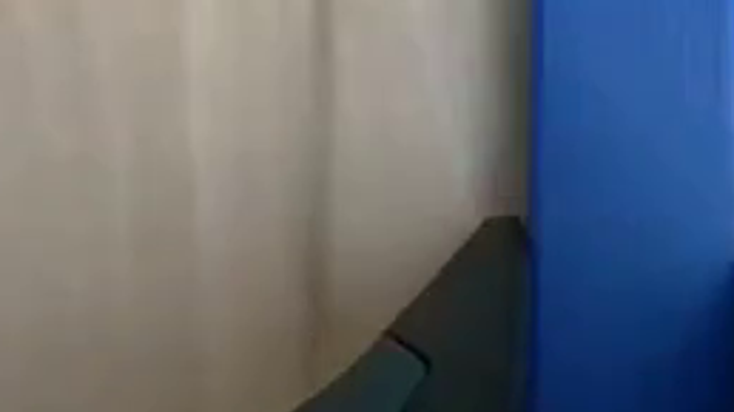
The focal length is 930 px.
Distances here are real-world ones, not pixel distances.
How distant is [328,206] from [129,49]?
0.030 m

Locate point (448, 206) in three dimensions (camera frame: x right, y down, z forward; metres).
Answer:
(0.010, 0.000, 0.112)

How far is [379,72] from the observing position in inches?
4.48

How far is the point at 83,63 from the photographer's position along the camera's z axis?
116 mm

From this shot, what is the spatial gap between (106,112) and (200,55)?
0.041 ft

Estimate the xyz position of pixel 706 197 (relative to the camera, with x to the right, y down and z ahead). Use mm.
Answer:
(35, -1, 90)

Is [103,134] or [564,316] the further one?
[103,134]

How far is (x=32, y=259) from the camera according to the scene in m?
0.115

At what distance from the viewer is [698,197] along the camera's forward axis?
90 millimetres

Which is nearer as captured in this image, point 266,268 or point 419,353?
point 419,353

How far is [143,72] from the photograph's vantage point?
11.6cm

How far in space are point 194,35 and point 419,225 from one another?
0.036 m

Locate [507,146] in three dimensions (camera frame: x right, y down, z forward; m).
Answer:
(0.017, -0.007, 0.112)

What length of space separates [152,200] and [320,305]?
0.075 ft

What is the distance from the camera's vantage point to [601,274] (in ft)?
0.302

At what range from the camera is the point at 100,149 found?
11.5cm

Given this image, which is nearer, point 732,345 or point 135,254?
point 732,345

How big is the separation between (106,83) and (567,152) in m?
0.056

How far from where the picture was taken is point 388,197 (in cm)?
11.3

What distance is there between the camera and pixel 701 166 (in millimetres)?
90

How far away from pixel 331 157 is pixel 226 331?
0.90 inches
